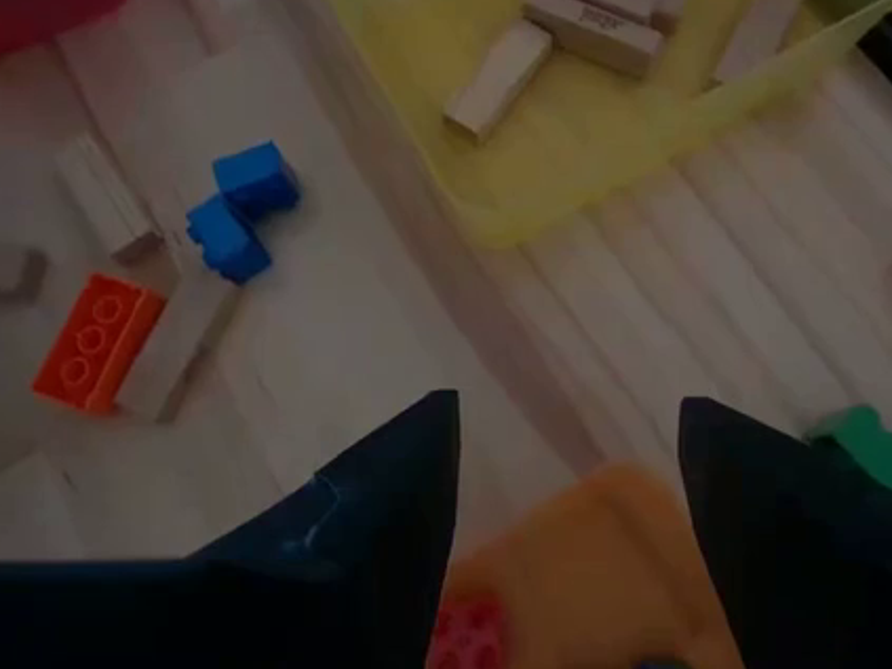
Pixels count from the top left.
To centre the blue brick at (256, 178) in the frame, would a left or right pan of the camera help?
left
To nest the plain wooden block at (521, 47) onto the blue brick at (256, 178), which horizontal direction must the plain wooden block at (521, 47) move as the camera sees it: left or right?
left
